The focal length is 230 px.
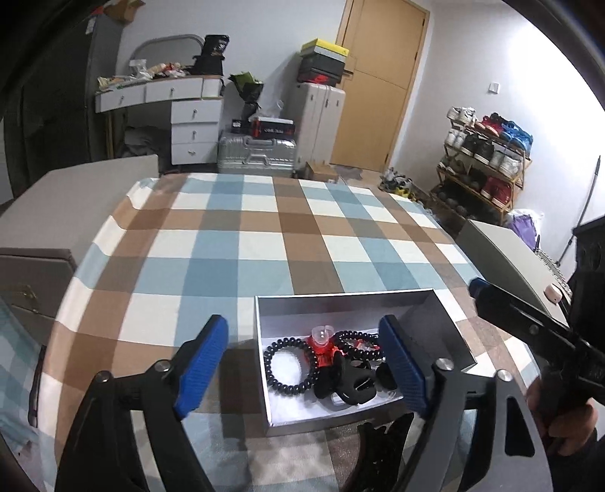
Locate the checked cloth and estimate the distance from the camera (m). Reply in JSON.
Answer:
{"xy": [242, 246], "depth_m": 0.311}

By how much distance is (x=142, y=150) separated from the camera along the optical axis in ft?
4.256

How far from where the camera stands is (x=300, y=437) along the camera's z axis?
0.146 m

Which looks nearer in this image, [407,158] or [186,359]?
[186,359]

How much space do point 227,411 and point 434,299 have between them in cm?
22.3

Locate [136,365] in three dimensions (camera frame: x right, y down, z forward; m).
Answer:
(-0.151, 0.097, 0.155)

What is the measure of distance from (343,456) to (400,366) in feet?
0.422

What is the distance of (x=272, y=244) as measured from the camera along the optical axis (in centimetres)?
32.7

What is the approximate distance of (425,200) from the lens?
1704mm

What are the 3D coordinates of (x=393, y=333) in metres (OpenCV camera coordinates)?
(0.040, 0.033, 0.093)

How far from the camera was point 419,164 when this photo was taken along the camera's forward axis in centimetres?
195.5

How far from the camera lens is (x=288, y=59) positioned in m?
1.393

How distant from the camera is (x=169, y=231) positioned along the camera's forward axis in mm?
304

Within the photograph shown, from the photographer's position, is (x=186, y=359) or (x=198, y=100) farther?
(x=198, y=100)

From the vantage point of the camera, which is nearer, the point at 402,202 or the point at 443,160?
the point at 402,202

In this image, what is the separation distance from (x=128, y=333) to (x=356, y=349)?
219 mm

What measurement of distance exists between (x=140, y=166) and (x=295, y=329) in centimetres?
45.1

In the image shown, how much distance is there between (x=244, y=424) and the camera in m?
0.146
